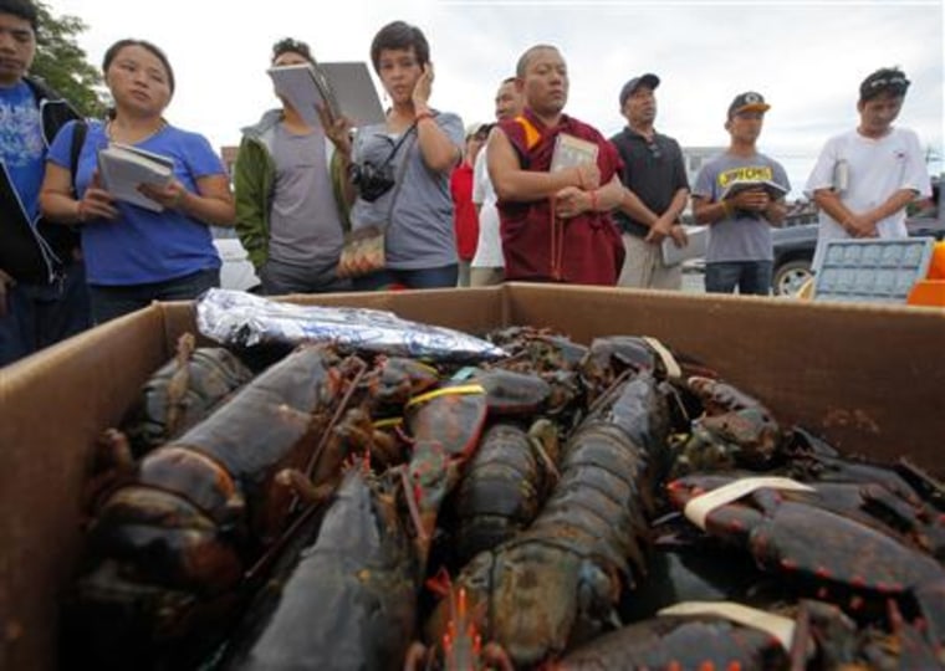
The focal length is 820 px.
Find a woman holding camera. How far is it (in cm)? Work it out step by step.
Position in the image: (408, 170)
Edges: (401, 21), (413, 287)
Size in the image = sqrt((413 - 401)**2 + (287 - 21)**2) = 266 px
True size ~ 95.7 cm
Distance = focal length * true size / size in the image = 820 * 95.7 / 266 = 295.0 cm
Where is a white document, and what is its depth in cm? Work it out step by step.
Position in the image: (330, 91)
Edges: (269, 75), (379, 102)
Size in the image = sqrt((379 - 269)**2 + (102 - 75)**2) = 113 px
True size ~ 39.3 cm
Distance = focal length * true size / size in the image = 820 * 39.3 / 113 = 285.2 cm
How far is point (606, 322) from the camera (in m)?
2.269
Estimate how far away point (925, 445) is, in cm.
169.8
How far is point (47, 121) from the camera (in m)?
2.810
